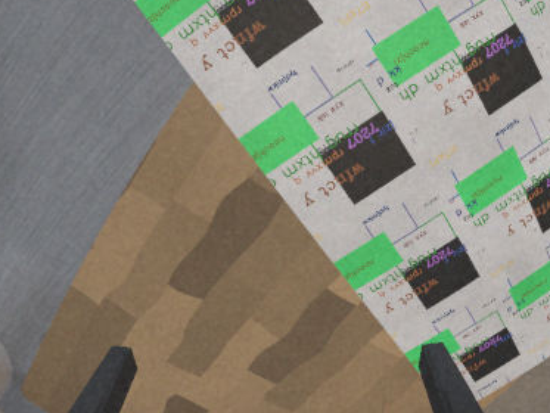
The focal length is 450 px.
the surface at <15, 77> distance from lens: 170 mm
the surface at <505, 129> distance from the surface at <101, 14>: 177 mm
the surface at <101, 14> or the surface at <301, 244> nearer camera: The surface at <101, 14>
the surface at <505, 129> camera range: 173 mm
